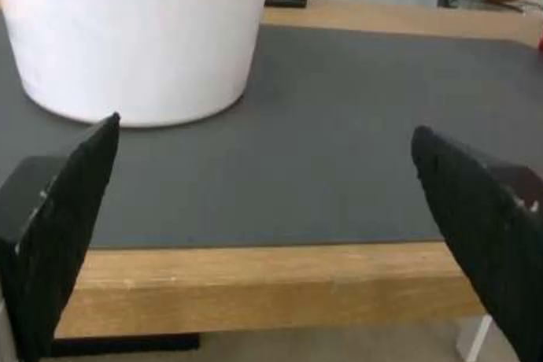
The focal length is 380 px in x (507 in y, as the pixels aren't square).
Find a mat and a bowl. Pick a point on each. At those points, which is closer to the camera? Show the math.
Mat: pixel (330, 130), depth ≈ 30.4 cm
Bowl: pixel (129, 22), depth ≈ 24.1 cm
Depths: 24.1 < 30.4
Closer: bowl
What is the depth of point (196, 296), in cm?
17.2
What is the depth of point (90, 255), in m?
0.179
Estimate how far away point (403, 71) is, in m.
0.443
